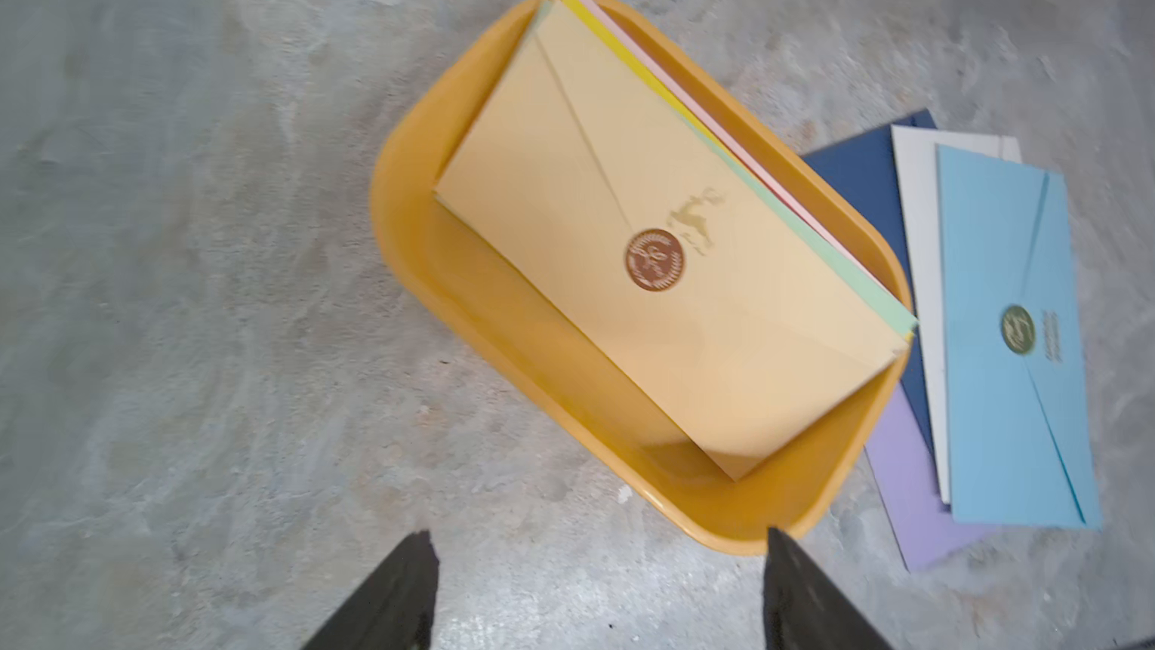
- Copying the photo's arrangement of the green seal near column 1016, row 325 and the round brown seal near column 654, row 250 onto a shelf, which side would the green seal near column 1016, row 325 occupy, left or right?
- right
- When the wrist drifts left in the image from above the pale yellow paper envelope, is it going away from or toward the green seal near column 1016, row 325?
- away from
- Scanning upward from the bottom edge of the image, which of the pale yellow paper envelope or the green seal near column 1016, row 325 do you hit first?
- the green seal
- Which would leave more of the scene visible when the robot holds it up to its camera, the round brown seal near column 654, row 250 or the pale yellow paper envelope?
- the round brown seal
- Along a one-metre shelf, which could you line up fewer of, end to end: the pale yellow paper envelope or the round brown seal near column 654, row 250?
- the pale yellow paper envelope
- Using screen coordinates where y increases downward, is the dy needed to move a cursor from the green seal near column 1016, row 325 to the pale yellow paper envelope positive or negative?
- negative
